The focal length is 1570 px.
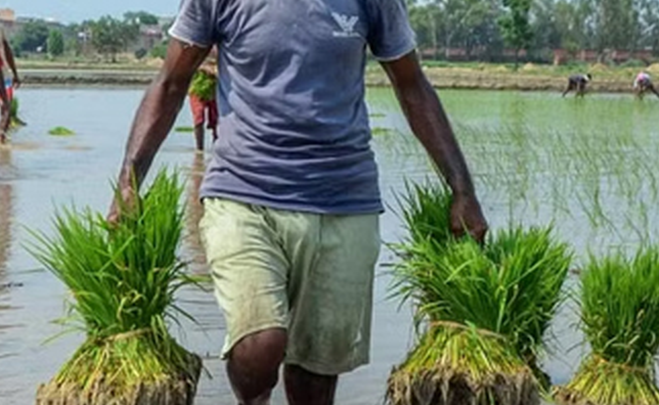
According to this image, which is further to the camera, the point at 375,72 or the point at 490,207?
the point at 375,72

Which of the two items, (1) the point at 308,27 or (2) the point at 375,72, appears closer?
(1) the point at 308,27

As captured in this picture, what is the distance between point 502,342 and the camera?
4.04 metres

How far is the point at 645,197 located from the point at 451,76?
40760 mm

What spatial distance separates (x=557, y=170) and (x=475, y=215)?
10.4 meters

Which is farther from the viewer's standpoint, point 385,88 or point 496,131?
point 385,88

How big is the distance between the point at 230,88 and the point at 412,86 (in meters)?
0.51

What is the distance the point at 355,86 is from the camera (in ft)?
13.3

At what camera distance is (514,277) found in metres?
4.11

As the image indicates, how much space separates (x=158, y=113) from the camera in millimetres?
4122

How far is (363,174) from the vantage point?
406 centimetres

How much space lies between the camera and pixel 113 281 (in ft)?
13.1

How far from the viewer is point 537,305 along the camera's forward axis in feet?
13.9

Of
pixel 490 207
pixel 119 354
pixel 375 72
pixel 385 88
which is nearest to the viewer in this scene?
pixel 119 354

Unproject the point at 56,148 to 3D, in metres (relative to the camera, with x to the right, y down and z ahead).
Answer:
(-2.97, -0.60, 17.36)

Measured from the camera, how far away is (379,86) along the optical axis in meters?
44.6

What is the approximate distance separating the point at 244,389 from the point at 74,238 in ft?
1.87

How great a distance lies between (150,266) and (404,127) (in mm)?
20269

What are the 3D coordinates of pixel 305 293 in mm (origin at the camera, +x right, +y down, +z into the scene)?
(-60, 233, 4044)

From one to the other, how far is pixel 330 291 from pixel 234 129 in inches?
19.0

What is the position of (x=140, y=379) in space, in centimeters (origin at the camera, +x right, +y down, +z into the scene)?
(-45, 42, 384)

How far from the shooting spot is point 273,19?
394 centimetres

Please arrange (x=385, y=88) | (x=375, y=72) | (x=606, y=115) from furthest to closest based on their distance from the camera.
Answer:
(x=375, y=72)
(x=385, y=88)
(x=606, y=115)
